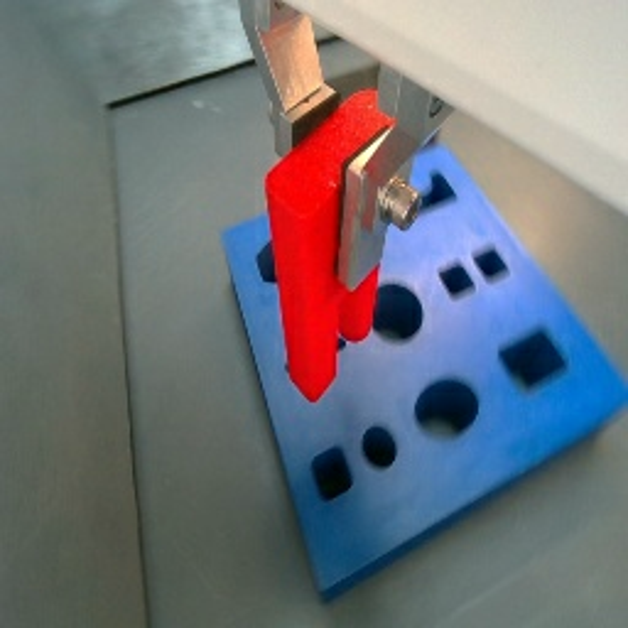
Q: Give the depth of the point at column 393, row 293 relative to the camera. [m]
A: 0.311
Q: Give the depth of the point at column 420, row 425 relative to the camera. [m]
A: 0.295
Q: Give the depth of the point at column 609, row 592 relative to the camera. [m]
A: 0.247
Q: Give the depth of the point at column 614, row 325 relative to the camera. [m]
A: 0.335
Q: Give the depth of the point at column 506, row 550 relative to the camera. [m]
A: 0.260
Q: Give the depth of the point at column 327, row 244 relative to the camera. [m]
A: 0.128
